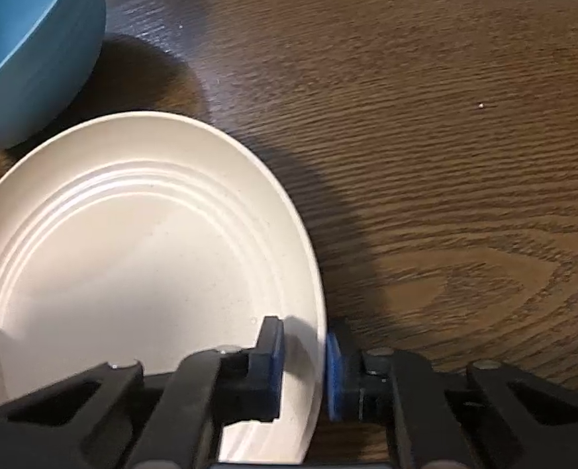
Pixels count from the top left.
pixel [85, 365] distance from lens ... 7.0 in
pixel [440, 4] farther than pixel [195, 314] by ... 1.6 in
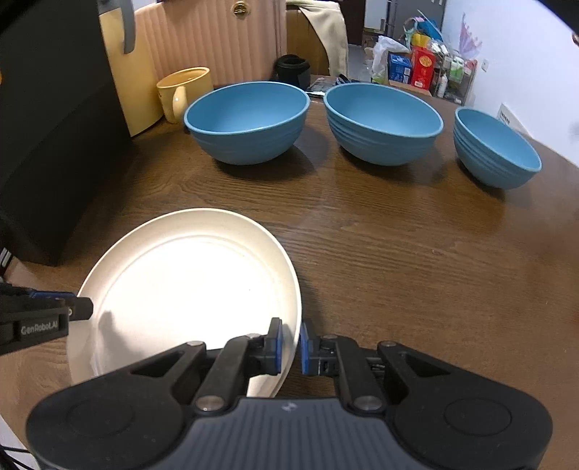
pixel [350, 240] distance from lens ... 9.8 in
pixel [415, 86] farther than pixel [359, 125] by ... 45.2 in
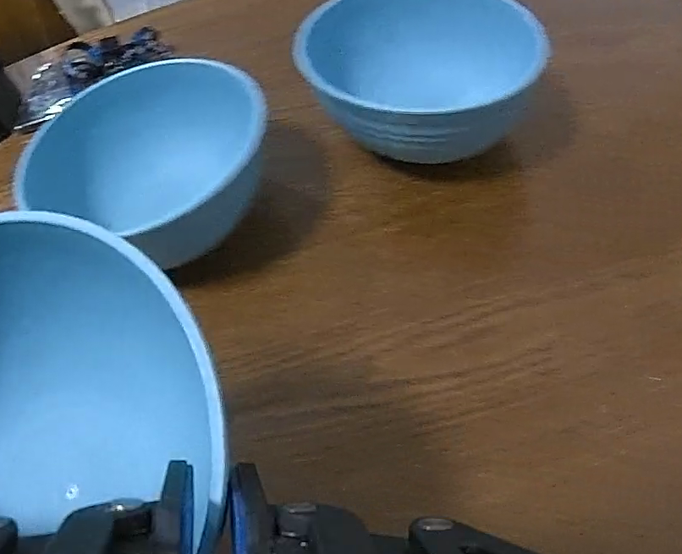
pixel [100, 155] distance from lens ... 14.9 in
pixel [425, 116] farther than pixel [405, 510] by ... 1.7 in
